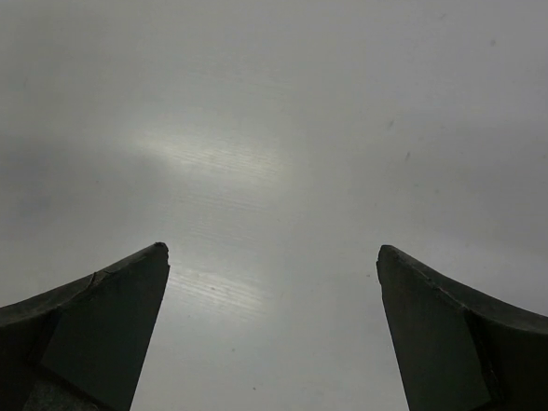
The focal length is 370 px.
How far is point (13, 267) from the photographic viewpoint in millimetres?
445

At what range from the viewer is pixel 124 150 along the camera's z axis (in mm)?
420

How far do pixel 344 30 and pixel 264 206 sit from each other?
19.9 centimetres

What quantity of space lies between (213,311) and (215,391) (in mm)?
85

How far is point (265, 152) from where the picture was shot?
0.386m

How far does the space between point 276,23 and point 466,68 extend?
7.80 inches

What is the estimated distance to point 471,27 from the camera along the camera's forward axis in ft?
1.140

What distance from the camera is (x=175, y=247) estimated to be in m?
0.402

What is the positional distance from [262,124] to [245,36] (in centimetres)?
9.9

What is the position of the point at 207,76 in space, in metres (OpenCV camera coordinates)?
(-0.073, -0.141, 0.403)

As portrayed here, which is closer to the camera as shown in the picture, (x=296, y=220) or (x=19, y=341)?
(x=19, y=341)

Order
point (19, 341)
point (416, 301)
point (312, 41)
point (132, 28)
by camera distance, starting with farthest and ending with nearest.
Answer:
1. point (132, 28)
2. point (312, 41)
3. point (416, 301)
4. point (19, 341)

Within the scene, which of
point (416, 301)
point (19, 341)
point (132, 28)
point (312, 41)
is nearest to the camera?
point (19, 341)

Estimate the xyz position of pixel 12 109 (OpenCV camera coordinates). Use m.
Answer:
(-0.322, -0.118, 0.455)

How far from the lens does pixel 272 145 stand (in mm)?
384

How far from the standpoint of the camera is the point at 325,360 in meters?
0.364

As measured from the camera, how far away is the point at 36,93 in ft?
1.472

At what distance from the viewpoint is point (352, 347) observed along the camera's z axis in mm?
359

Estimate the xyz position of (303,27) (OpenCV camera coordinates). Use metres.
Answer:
(0.031, -0.187, 0.383)

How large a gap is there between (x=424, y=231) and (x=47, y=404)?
33.4 centimetres

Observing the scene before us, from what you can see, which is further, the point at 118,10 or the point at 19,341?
the point at 118,10

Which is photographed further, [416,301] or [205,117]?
[205,117]

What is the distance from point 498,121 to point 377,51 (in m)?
0.134
